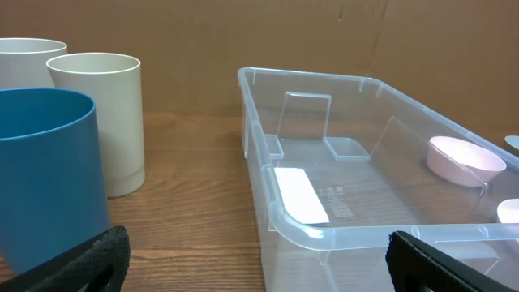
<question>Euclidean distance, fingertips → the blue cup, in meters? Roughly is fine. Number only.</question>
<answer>0.18</answer>
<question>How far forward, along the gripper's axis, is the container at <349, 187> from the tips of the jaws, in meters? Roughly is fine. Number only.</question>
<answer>0.27</answer>
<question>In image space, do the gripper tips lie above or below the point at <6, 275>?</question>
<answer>above</answer>
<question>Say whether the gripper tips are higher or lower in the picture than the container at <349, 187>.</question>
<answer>lower</answer>
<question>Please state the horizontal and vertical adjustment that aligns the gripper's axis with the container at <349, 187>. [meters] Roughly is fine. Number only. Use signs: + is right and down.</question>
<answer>[+0.14, +0.16]</answer>
